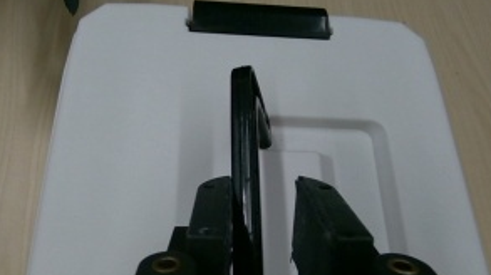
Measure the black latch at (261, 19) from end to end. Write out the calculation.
Actual span ≈ 7.0 cm
Opposite edges: (192, 15), (329, 24)
Apparent span = √((329 - 192)² + (24 - 15)²) = 137 px
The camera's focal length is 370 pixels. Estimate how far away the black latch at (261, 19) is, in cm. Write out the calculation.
Depth = focal length · actual span / apparent span = 370 · 7.0 / 137 = 18.9 cm
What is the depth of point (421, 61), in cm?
18.8
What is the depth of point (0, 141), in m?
0.291
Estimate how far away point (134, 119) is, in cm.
16.1
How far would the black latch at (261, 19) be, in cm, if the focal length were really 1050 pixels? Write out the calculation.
Depth = focal length · actual span / apparent span = 1050 · 7.0 / 137 = 53.6 cm
